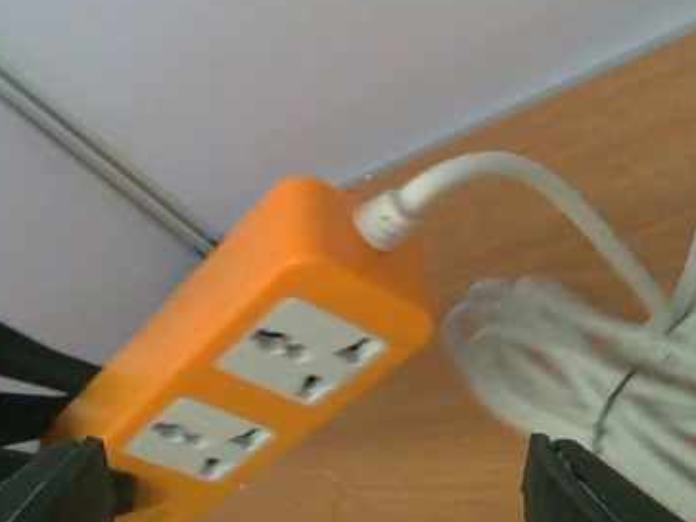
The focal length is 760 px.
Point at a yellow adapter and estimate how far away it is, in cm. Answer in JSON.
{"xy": [298, 315], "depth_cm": 18.8}
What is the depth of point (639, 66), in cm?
53.6
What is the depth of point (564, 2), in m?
0.561
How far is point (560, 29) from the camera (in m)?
0.579
